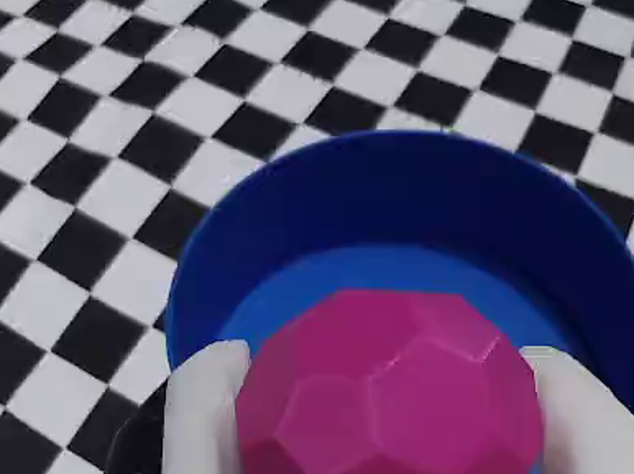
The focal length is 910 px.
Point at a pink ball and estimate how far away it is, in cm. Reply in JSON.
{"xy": [391, 425], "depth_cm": 9.1}
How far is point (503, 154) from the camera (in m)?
0.208
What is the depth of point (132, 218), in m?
0.233
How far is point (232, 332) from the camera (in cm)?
21.4
